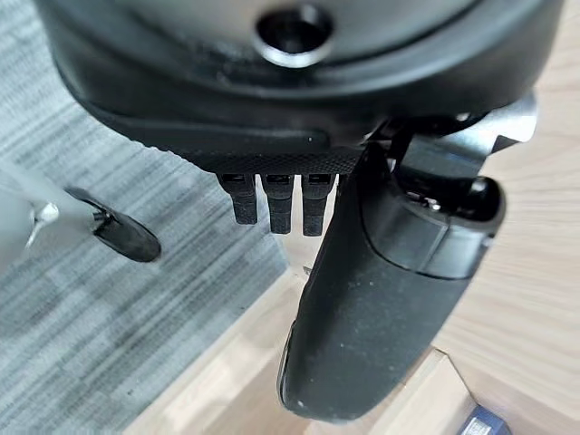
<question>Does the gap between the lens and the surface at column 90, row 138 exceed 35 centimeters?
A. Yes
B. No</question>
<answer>A. Yes</answer>
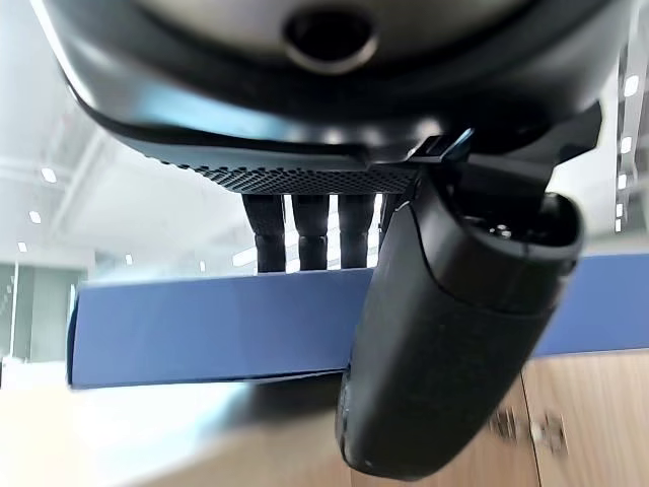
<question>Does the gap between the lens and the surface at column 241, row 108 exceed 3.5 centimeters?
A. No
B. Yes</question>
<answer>B. Yes</answer>
